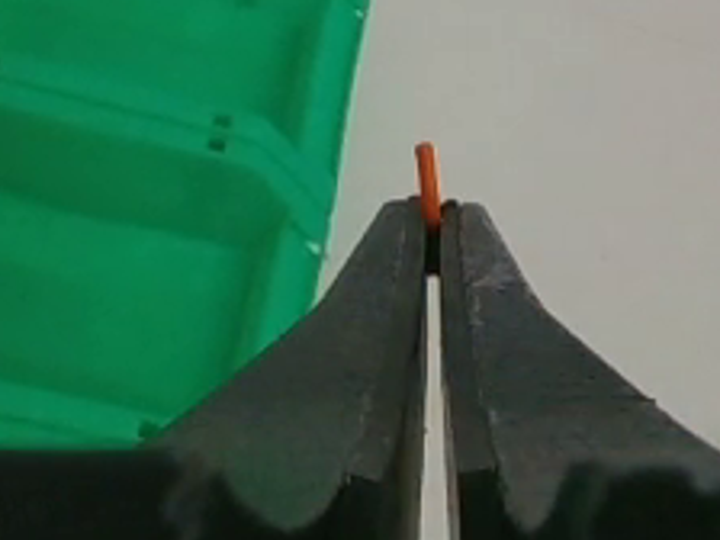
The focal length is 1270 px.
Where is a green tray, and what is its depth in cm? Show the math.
Pixel: (49, 258)
Endpoints: (19, 420), (89, 103)
Size in the image = sqrt((89 - 19)^2 + (420 - 103)^2) = 325 px
Actual size ≈ 11.9 cm
Distance = focal length * actual size / size in the image = 1270 * 11.9 / 325 = 46.5 cm
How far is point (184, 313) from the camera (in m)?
0.520
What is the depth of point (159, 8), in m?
0.590
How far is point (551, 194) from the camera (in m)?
0.605
